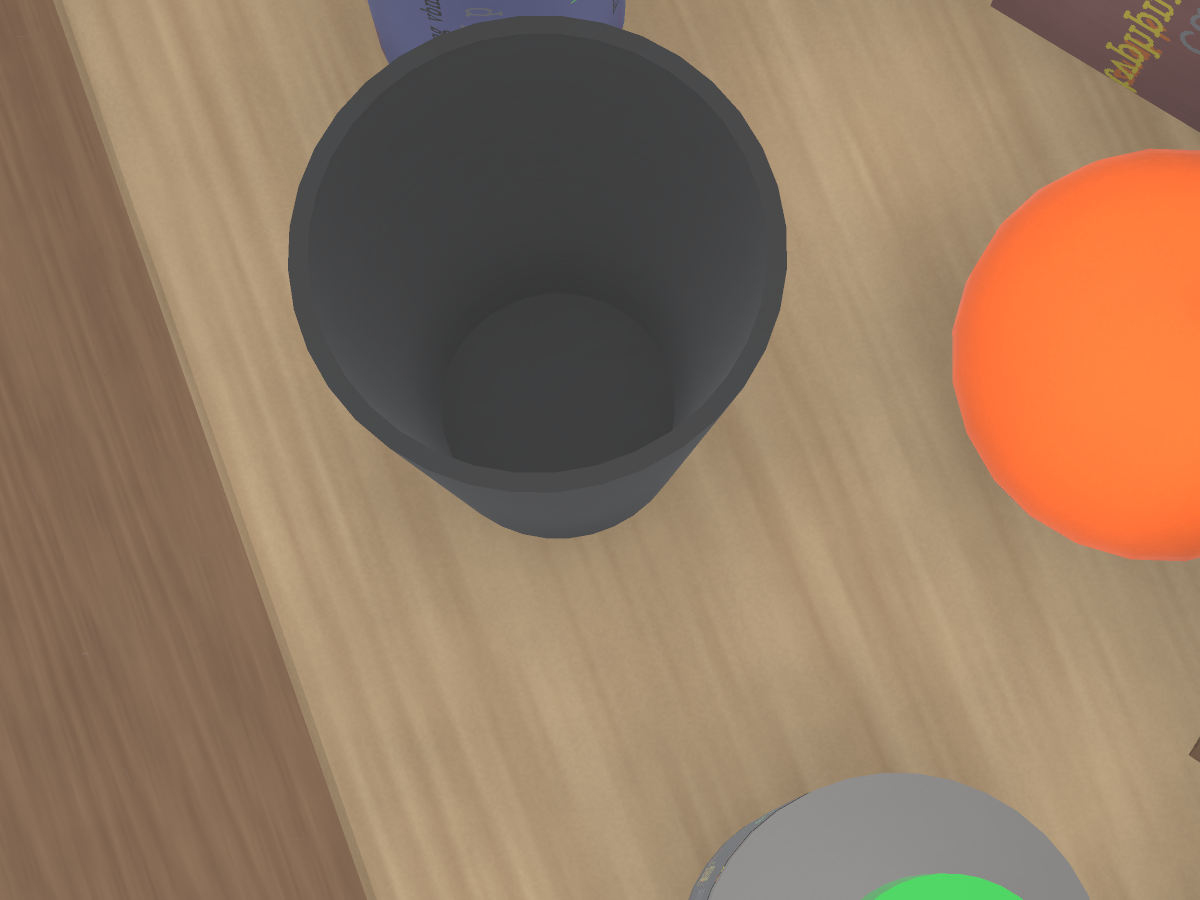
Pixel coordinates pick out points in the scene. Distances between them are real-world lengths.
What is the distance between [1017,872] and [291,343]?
0.198 meters

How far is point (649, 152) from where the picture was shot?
0.336m

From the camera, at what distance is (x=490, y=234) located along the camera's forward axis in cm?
37.4

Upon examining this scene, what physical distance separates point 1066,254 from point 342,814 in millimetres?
174

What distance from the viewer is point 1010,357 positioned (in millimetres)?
350

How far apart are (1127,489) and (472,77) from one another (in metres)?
0.133

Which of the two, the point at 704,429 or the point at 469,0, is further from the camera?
the point at 469,0

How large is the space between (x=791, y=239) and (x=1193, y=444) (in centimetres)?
10.6

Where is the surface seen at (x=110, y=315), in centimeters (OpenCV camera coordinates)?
(-31.7, -8.7, 128.9)

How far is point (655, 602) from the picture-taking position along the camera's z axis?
1.302 feet

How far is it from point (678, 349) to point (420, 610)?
0.073 m

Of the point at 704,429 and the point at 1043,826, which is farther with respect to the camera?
the point at 1043,826

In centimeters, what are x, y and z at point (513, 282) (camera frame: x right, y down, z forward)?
(-1.7, -3.3, 39.7)

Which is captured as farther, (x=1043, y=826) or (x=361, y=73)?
(x=361, y=73)

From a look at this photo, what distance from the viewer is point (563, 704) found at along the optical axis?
1.289 feet

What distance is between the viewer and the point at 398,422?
331 mm

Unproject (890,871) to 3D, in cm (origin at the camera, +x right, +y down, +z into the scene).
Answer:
(3.9, 5.7, 26.7)

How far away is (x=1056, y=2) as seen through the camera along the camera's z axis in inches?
15.95

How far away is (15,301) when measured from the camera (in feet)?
4.239

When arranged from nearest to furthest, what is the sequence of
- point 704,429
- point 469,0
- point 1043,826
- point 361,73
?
point 704,429, point 469,0, point 1043,826, point 361,73

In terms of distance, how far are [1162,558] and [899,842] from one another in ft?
0.379

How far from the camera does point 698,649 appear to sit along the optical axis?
395 mm

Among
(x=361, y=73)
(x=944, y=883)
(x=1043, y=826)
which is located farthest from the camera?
(x=361, y=73)
